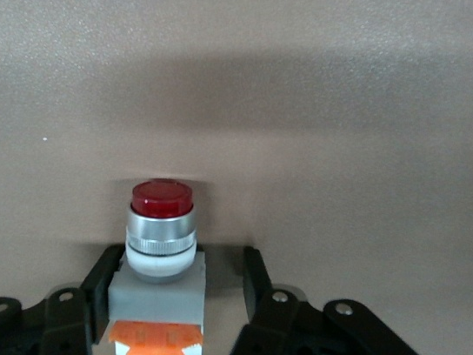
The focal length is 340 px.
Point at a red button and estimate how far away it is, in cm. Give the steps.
Pixel: (159, 198)
Opposite edges: (132, 198), (191, 198)
Size in pixels = 191 - 132 = 59 px
True size ≈ 2.2 cm
Distance from the camera = focal length * true size / size in pixels = 340 * 2.2 / 59 = 12.7 cm
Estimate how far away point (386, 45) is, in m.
0.134
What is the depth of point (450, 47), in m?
0.134
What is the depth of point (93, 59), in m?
0.131
